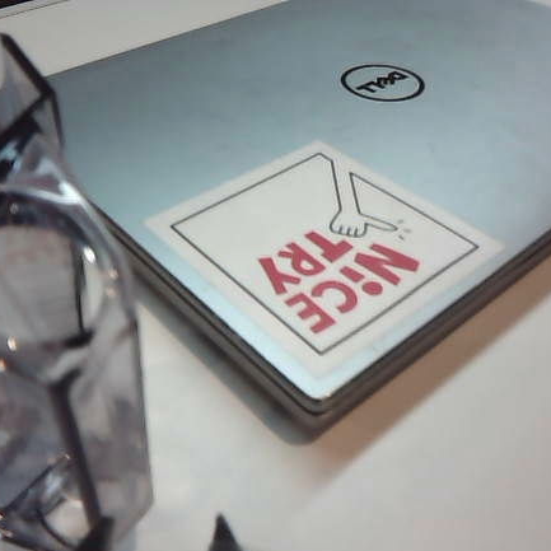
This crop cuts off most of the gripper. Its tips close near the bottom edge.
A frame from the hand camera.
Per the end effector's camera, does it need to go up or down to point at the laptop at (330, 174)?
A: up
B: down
A: up

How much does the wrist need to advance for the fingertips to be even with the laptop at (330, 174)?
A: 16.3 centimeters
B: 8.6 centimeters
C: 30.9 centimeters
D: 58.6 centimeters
A: 16.3 centimeters

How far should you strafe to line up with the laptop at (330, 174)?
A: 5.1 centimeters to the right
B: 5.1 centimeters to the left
A: 5.1 centimeters to the right

